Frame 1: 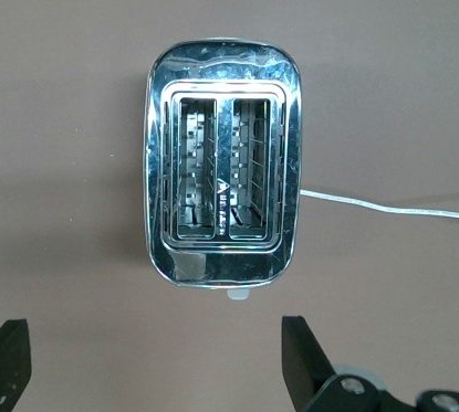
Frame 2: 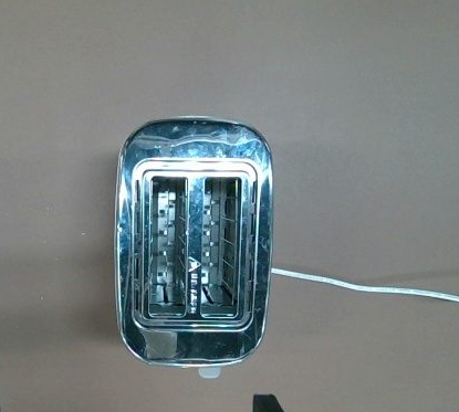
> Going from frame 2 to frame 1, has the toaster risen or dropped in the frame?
Risen
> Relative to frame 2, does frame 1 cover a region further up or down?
Down
